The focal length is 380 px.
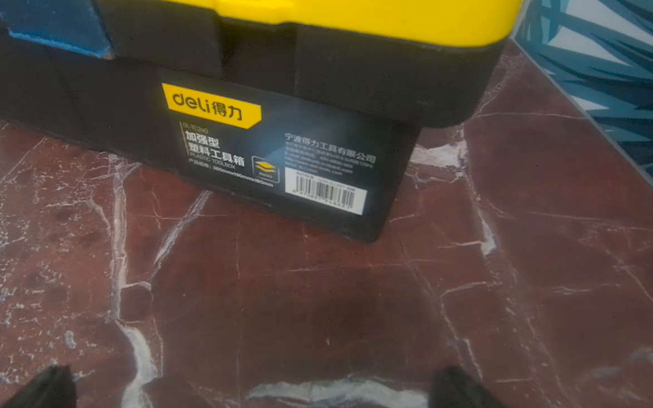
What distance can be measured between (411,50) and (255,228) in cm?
14.3

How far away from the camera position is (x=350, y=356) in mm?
193

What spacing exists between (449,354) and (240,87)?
0.499 feet

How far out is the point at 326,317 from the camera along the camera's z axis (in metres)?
0.202

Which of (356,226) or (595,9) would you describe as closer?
(356,226)

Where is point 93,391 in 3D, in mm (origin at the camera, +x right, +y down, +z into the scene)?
(-110, 83, 166)

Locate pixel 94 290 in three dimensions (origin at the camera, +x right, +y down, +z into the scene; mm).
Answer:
(-129, 46, 193)

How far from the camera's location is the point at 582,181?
10.76 inches

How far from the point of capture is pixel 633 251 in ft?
0.804

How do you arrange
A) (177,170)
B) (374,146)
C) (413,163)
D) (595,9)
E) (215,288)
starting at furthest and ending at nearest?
(595,9) → (413,163) → (177,170) → (215,288) → (374,146)

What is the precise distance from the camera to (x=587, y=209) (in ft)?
0.854

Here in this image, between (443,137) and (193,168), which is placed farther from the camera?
(443,137)

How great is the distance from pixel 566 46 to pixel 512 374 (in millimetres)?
330

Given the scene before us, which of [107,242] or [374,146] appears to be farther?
[107,242]

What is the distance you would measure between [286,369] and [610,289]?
0.170 meters

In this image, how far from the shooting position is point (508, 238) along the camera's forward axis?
24.2 centimetres

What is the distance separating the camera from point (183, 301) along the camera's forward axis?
0.196 metres

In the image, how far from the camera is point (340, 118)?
159mm

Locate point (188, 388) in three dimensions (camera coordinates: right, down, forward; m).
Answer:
(-0.065, 0.080, 0.174)

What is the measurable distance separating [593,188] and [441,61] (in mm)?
201

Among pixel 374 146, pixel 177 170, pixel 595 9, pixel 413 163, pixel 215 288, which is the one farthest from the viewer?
pixel 595 9

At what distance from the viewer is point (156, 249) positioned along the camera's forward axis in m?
0.211

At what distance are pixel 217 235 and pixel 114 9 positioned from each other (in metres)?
0.129
